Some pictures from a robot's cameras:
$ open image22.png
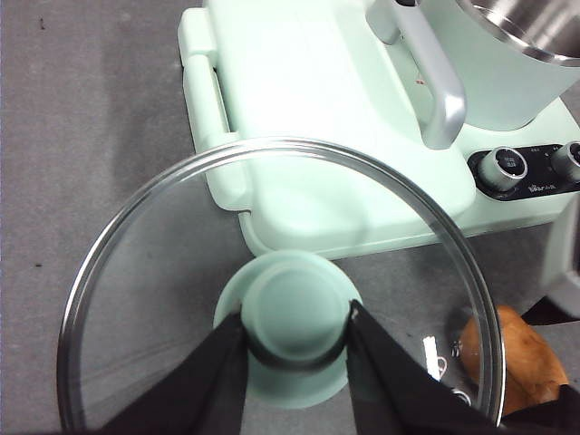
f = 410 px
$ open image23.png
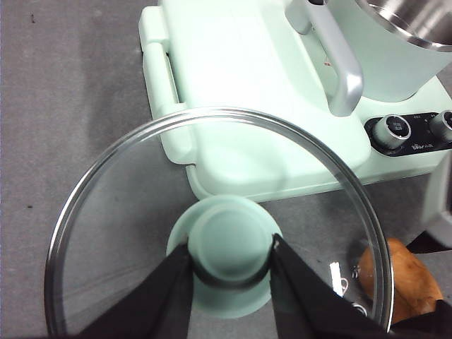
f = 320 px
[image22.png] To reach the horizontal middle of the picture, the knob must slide left.
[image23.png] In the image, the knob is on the right.
